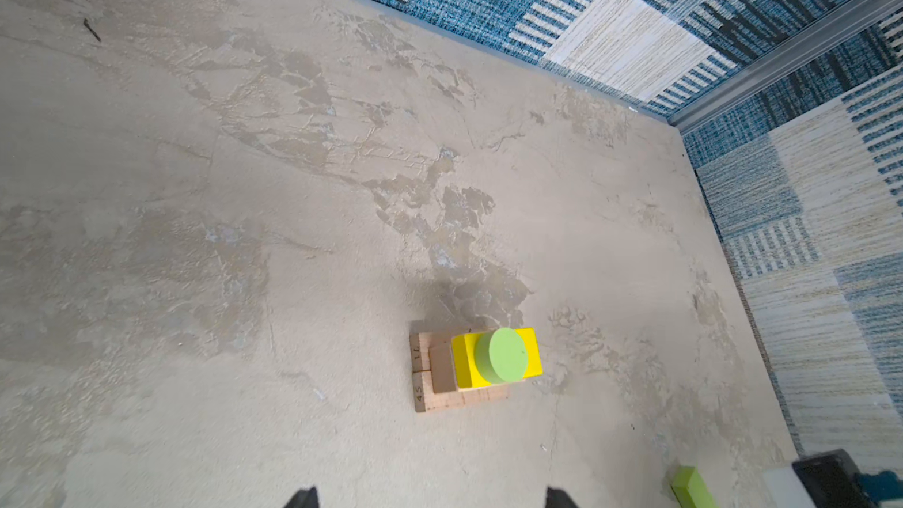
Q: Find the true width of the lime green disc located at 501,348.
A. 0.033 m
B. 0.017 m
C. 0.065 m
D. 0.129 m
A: A. 0.033 m
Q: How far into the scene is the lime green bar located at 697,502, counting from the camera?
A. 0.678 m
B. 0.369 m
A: B. 0.369 m
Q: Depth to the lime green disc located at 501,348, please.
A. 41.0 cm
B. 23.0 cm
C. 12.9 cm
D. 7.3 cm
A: B. 23.0 cm
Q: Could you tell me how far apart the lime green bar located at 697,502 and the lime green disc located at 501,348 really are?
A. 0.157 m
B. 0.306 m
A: B. 0.306 m
